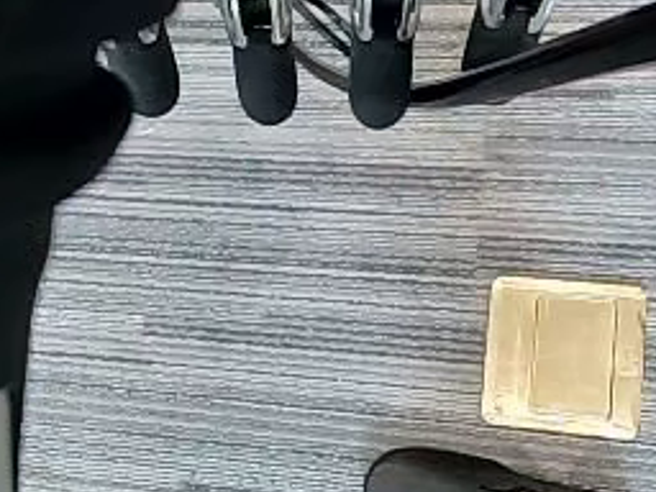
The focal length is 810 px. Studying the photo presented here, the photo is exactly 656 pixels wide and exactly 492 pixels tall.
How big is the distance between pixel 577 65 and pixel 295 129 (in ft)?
1.79

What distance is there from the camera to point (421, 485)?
21.32 inches

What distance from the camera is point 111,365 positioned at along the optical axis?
615mm

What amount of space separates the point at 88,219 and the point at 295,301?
7.12 inches

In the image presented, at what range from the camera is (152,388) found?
60.7 centimetres

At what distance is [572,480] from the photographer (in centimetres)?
55.8

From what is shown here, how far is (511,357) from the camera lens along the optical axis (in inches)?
22.35

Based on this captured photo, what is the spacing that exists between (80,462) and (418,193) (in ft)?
1.07

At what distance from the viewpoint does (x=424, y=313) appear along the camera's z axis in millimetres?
588

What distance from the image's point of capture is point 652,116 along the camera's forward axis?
593mm

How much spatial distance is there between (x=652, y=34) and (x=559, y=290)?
1.694ft

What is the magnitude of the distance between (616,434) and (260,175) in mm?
318

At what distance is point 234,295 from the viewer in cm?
61.0

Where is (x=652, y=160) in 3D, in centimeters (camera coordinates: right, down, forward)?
(23.0, -6.1, 58.7)

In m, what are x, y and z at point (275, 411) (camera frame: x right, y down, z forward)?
(-0.040, 0.122, 0.590)

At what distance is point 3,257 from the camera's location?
0.194ft

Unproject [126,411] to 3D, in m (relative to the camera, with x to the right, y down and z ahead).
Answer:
(-0.155, 0.126, 0.606)
